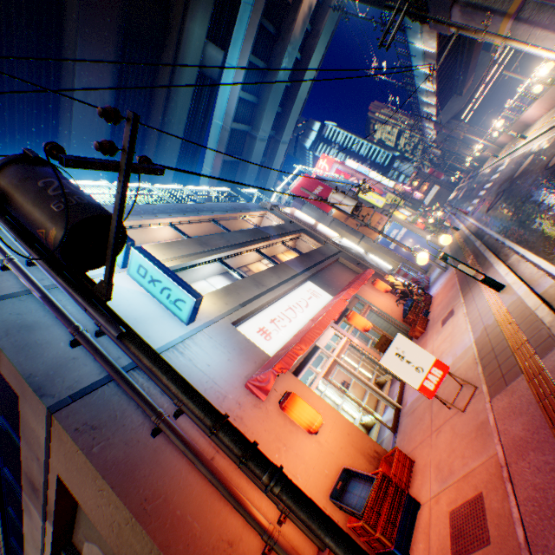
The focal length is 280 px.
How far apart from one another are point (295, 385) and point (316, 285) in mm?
6638

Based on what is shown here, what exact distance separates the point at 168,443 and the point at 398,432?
5.86 metres

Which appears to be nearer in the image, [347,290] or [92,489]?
[92,489]

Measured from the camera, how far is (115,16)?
17.1 metres

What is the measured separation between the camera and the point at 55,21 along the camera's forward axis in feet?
53.2

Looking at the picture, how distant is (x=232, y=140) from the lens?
3212 centimetres

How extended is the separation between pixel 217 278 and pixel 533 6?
20.9 metres

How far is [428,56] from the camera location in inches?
957

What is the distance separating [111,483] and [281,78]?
3614cm

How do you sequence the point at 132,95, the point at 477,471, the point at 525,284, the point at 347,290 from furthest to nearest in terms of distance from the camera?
the point at 132,95 → the point at 347,290 → the point at 525,284 → the point at 477,471

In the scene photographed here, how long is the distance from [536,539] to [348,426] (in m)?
4.30

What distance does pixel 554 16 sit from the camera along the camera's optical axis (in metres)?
13.8

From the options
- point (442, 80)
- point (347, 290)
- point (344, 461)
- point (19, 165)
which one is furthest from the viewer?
point (442, 80)

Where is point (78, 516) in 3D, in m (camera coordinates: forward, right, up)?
(7.07, -5.07, -6.09)

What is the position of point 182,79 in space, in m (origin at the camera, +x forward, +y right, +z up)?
(22.72, -7.77, 16.22)

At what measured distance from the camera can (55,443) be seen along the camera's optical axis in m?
4.88

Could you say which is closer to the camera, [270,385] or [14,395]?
[270,385]

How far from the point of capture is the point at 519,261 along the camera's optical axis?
7883 millimetres

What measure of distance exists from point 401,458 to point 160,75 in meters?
28.5

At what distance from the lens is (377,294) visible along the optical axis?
14953 mm

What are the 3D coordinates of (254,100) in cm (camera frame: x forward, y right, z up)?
(3070, -254, 1962)

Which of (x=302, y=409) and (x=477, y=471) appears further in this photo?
(x=302, y=409)

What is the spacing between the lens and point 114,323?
3363mm
